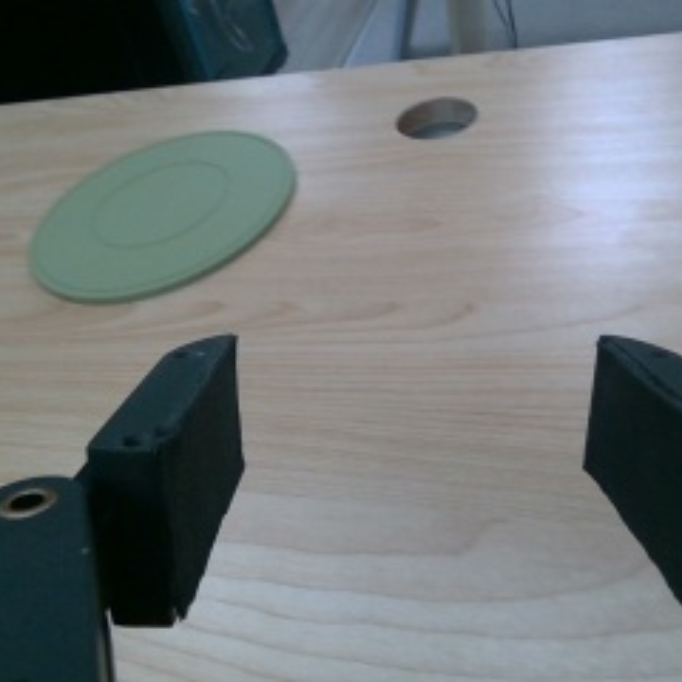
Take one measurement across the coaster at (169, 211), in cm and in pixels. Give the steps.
Physical size ≈ 15.4 cm
Edge pixels: (39, 278), (285, 154)
Size in the image = sqrt((285 - 39)^2 + (278 - 154)^2) = 275 px
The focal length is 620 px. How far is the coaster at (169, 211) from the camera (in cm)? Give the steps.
Distance from the camera = focal length * physical size / size in the image = 620 * 15.4 / 275 = 34.7 cm
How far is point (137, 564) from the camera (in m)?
0.072
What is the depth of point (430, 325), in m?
0.256
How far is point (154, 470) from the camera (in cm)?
6.9
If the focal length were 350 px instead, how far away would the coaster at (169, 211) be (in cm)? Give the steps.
Distance from the camera = focal length * physical size / size in the image = 350 * 15.4 / 275 = 19.6 cm
